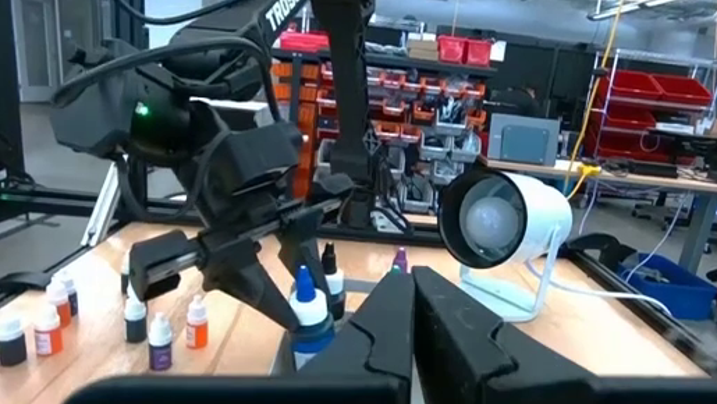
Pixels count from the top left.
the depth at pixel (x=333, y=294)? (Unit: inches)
I'd estimate 14.8 in.
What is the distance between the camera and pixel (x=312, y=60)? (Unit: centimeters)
Approximately 248.4 cm.
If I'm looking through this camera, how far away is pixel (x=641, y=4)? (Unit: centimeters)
Looks like 422.3 cm.
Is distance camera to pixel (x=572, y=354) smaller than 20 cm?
Nope.
